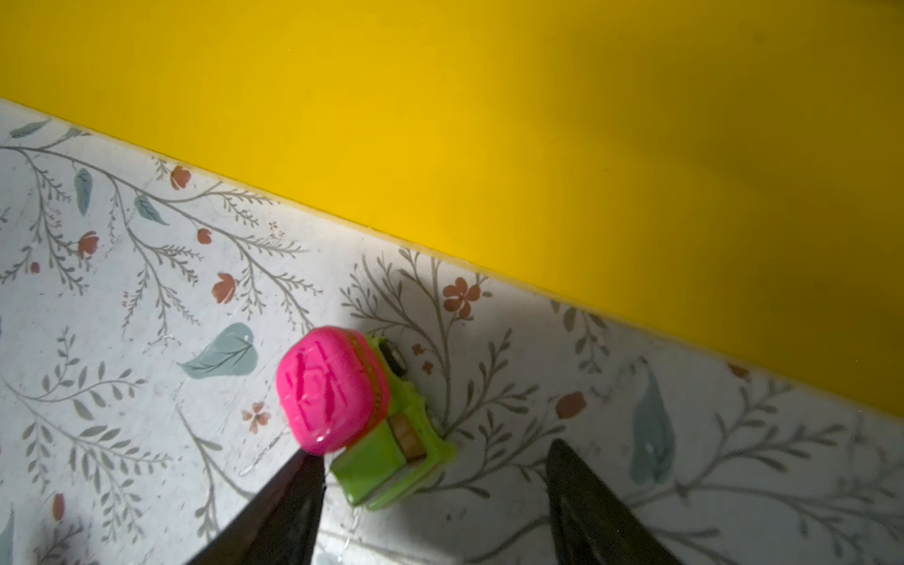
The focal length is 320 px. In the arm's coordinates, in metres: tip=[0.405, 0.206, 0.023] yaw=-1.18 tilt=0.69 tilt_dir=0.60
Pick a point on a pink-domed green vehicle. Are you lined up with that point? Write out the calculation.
Pink-domed green vehicle: pixel (352, 400)
Where the gripper would land if lowered vertically: (432, 455)
Gap right in the picture ~ -0.017 m
Gap up in the picture ~ 0.018 m
Picture right, in the arm's axes = (cos(yaw), sin(yaw)) = (cos(-1.18), sin(-1.18)) = (0.381, -0.925)
Picture up, in the arm's axes = (-sin(yaw), cos(yaw)) = (0.925, 0.381)
Move = gap right * picture right + gap up * picture up = -0.017 * (0.381, -0.925) + 0.018 * (0.925, 0.381) = (0.010, 0.023) m
New position = tip + move = (0.405, 0.206) + (0.010, 0.023) = (0.415, 0.229) m
Distance to move = sqrt(0.010**2 + 0.023**2) = 0.025 m
Lined up (within 0.02 m)? 0.025 >= 0.02, so no
